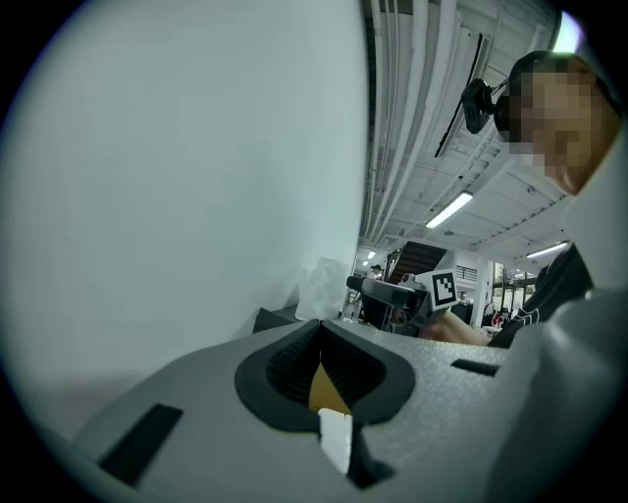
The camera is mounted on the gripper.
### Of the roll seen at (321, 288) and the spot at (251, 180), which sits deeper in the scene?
roll seen at (321, 288)

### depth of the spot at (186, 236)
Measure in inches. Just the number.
2.9

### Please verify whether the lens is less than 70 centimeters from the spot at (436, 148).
no

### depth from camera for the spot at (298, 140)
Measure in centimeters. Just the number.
16.6

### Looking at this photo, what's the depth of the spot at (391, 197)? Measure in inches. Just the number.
81.6

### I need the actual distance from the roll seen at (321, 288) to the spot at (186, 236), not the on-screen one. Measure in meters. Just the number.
0.196

